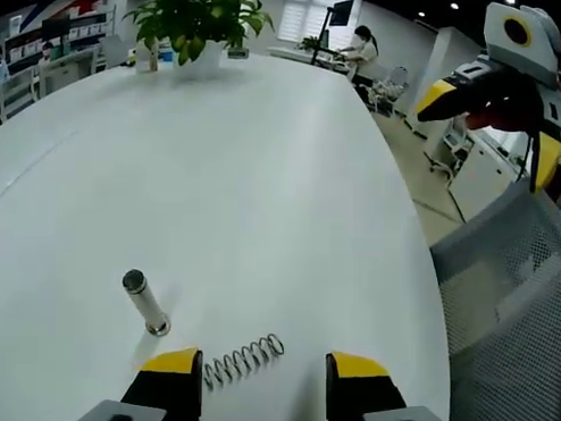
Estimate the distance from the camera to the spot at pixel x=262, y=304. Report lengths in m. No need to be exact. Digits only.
0.16
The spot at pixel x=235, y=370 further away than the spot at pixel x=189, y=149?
No.
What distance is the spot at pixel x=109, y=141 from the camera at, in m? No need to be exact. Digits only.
0.28
